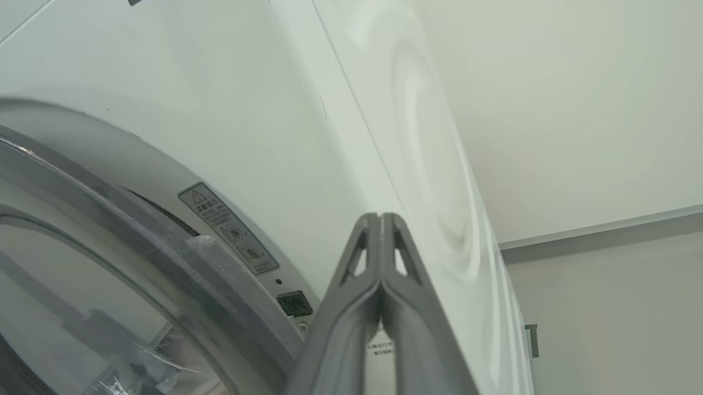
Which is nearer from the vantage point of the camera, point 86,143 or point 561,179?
point 86,143

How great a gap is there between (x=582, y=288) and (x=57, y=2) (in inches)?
34.88

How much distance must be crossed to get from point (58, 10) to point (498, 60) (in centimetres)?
64.6

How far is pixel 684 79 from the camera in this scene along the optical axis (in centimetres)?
62.2

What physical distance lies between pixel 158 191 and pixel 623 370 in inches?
28.03

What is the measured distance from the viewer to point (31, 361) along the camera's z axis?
403mm

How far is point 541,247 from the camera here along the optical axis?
3.057 feet

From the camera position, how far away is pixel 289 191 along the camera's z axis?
0.650 feet

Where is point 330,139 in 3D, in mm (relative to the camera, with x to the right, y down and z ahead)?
(-10, -27, 181)

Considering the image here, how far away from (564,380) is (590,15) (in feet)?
1.924

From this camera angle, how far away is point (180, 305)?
193 mm

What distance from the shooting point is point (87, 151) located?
0.223m

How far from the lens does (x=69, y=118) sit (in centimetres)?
21.6

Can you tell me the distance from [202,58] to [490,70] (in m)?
0.621

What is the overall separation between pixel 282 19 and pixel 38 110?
0.157m

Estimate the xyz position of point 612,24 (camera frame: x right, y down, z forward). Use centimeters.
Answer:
(41.2, -27.5, 60.5)

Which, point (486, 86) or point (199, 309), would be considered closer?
point (199, 309)

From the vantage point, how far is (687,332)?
61.6 cm

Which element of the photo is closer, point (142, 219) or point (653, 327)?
point (142, 219)

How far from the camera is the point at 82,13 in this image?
7.29 inches

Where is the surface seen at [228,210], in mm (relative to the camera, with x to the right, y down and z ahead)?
(-66, 7, 215)
